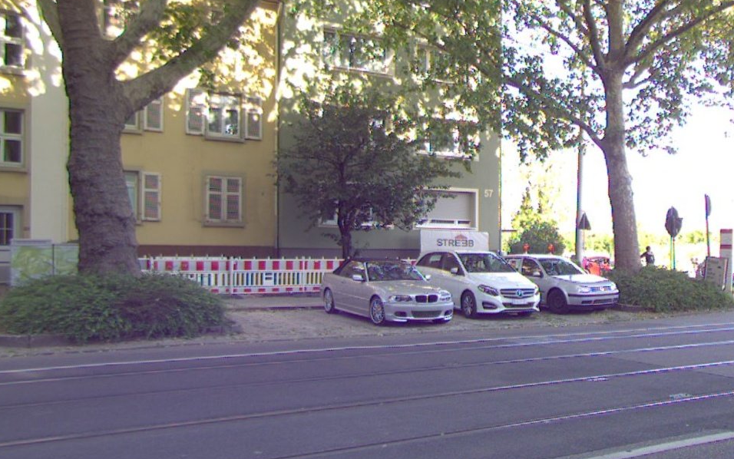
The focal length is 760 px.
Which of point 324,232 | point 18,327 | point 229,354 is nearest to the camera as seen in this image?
point 229,354

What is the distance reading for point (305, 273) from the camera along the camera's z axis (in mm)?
22586

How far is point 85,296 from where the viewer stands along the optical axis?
13664 millimetres

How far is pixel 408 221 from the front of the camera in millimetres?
30677

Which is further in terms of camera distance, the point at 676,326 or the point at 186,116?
the point at 186,116

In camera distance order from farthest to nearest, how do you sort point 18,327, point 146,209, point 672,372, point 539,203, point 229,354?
point 539,203
point 146,209
point 18,327
point 229,354
point 672,372

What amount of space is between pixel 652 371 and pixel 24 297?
1042cm

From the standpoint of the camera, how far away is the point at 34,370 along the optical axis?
29.9ft

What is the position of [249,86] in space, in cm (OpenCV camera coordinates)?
(-415, -500, 2843)

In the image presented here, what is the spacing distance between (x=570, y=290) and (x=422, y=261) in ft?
12.9

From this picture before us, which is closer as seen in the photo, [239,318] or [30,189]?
[239,318]

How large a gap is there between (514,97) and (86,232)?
11.8 metres

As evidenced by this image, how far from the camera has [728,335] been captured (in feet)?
38.7

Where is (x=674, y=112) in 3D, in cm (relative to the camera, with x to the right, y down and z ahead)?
(988, -364, 2332)

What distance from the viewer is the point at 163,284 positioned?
1455cm

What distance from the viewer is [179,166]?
89.6 ft

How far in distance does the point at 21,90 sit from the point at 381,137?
11.2 m

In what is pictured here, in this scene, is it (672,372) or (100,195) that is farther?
(100,195)

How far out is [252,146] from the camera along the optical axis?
2846 cm

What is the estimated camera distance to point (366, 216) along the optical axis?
30.3m

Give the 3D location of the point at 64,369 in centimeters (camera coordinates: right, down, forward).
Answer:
(-344, 156, 924)

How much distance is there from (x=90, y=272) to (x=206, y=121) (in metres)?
18.7

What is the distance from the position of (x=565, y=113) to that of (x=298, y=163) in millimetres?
8765
